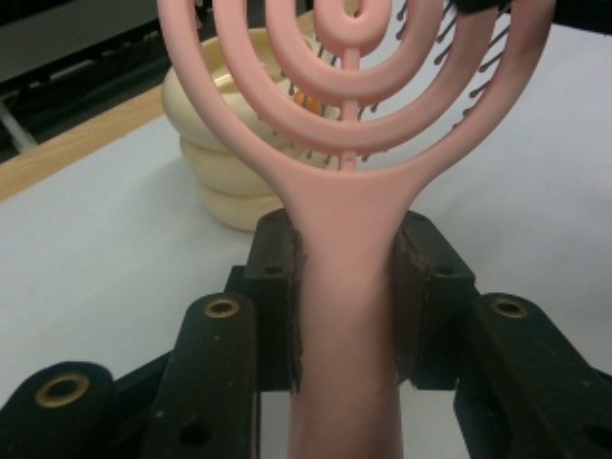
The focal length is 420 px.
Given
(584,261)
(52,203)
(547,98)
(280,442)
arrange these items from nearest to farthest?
(280,442) < (584,261) < (52,203) < (547,98)

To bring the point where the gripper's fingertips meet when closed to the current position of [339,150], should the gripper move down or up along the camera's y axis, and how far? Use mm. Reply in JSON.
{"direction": "up", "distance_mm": 22}

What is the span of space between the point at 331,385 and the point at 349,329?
1.1 centimetres

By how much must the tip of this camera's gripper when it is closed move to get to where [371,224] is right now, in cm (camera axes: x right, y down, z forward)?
(0.4, -0.8, -3.7)

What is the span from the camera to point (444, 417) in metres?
0.19

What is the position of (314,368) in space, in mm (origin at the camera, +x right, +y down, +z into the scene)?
(2, 26, 78)

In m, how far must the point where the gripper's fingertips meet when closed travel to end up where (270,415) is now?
0.12

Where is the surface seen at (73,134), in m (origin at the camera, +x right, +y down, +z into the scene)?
(-0.240, -0.098, 0.424)

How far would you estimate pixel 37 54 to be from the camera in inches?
56.04

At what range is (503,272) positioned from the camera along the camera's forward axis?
24.0 centimetres

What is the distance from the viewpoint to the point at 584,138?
0.31 m

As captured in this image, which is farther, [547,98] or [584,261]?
[547,98]

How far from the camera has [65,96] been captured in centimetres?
176.6

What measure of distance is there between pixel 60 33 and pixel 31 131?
401mm

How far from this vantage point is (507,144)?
316 mm

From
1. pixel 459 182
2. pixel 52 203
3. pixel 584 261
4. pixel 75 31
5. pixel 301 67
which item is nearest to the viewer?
pixel 301 67

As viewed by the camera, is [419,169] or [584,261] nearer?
[419,169]

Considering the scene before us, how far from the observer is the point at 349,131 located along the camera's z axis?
0.07 metres

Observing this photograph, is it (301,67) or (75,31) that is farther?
(75,31)

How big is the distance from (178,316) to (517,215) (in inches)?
8.68

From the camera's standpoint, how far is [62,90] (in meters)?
1.80

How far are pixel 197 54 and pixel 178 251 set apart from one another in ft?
0.73

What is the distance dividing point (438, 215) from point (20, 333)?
0.884 ft

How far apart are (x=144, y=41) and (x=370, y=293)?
2292 millimetres

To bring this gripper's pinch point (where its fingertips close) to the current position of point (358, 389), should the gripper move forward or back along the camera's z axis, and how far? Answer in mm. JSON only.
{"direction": "back", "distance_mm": 36}

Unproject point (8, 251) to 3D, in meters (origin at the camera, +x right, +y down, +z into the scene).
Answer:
(-0.213, 0.016, 0.293)

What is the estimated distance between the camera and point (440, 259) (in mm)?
68
